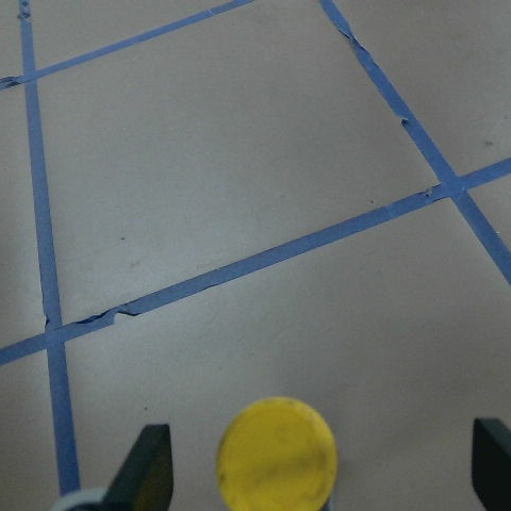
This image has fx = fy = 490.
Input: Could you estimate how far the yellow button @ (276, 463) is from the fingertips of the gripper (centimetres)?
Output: 1.6 cm
